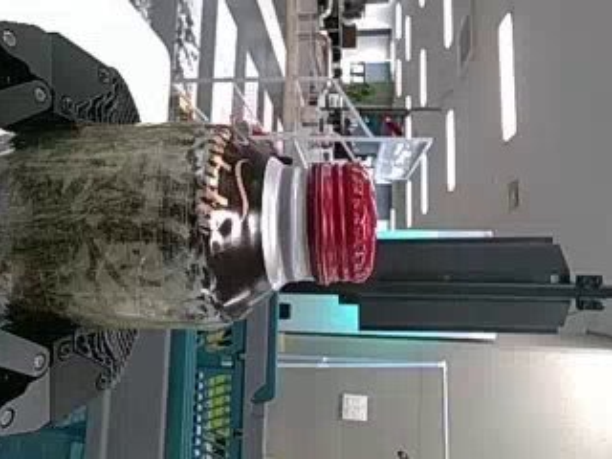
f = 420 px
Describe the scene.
A black gripper holds a clear container with a red ridged lid and a dark, murky lower part. The view is turned sideways, showing a large indoor room with long ceiling lights, a tall black panel and a pale wall. A teal bin with yellow-green items in it sits nearby.

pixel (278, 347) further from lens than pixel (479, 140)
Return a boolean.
false

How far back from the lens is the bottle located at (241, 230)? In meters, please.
0.12

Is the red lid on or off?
On

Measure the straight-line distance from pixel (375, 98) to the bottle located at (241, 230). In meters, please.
7.56

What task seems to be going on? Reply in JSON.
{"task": "gripping a container", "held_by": "black robot-style gripper"}

